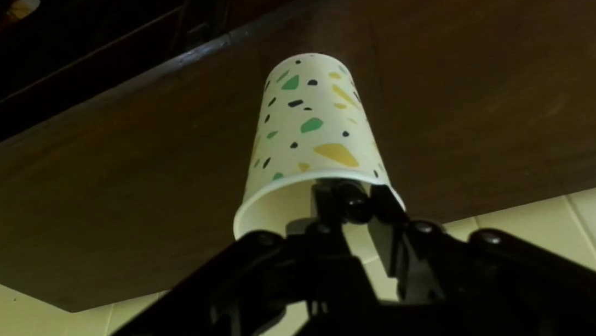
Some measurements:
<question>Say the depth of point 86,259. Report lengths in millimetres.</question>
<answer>472 mm</answer>
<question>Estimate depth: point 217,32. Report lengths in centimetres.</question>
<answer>27.2 cm</answer>
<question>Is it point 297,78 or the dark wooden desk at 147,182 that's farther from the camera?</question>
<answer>the dark wooden desk at 147,182</answer>
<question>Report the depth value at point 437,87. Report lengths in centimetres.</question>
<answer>28.2 cm</answer>
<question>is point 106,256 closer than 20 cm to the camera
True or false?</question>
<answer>false</answer>
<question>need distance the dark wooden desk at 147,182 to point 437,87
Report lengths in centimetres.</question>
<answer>25.4 cm</answer>
